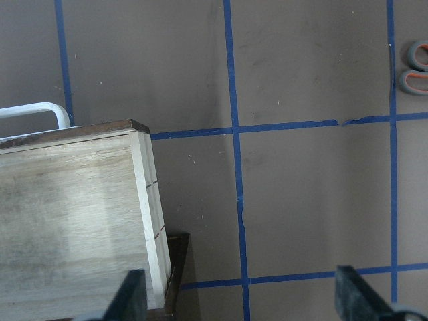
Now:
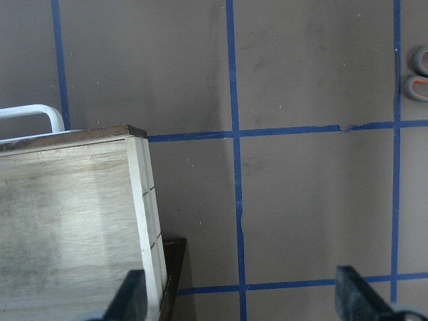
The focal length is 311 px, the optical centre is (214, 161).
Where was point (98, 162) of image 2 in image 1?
[103, 157]
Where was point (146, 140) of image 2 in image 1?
[148, 135]
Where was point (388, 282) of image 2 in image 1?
[389, 273]
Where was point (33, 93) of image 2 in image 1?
[38, 94]
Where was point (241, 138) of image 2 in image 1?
[240, 134]
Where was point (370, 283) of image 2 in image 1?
[370, 274]
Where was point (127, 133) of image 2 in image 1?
[130, 127]
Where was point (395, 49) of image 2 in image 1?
[389, 45]
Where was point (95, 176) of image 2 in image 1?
[101, 171]
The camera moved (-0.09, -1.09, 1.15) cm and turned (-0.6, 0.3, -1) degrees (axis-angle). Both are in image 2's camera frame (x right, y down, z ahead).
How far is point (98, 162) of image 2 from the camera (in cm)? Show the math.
Match in image 1: (103, 157)
Lens distortion: small
With the camera's turn undone = (103, 157) rotated by (0.6, -0.3, 1) degrees = (101, 152)
Parallax in y = 152 − 162 = -10 px
Pixels from centre = 152 − 161 = -9 px
Depth = (focal length × move down − pixels from centre × move ahead) / parallax = (311 × (-1.09) − (-9) × 1.15) / (-10) = (-338.99 − (-10.35)) / (-10) = -328.64 / (-10) = 32.9 cm
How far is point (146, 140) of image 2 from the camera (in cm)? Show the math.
Match in image 1: (148, 135)
Lens distortion: small
With the camera's turn undone = (148, 135) rotated by (0.6, -0.3, 1) degrees = (147, 131)
Parallax in y = 131 − 140 = -9 px, too small to triangulate
Estimated depth ≈ 34.2 cm
